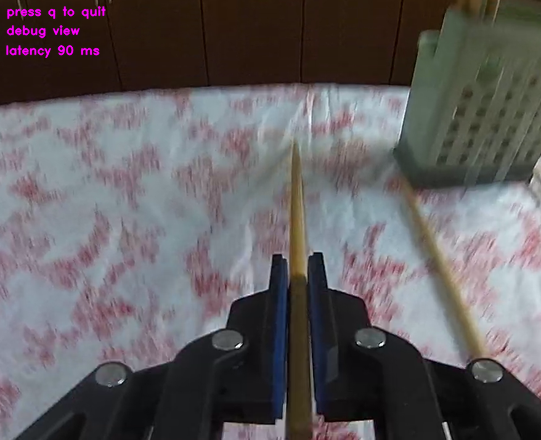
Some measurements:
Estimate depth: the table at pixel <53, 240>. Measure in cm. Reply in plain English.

Looks like 24.7 centimetres.

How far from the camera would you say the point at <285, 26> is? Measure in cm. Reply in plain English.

Its depth is about 127.2 centimetres.

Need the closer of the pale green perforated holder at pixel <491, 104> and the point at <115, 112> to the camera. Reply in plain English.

The pale green perforated holder at pixel <491, 104> sits closer.

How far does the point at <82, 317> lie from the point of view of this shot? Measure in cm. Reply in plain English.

I'd estimate 20.8 centimetres.

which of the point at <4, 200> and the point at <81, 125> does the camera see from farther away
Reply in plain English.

The more distant is the point at <81, 125>.

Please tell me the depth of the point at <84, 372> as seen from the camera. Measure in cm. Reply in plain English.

18.5 centimetres or so.

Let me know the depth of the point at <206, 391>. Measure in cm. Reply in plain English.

Depth: 6.7 centimetres.

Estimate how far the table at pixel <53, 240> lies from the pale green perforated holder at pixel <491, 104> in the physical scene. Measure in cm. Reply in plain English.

Estimated: 32.5 centimetres.

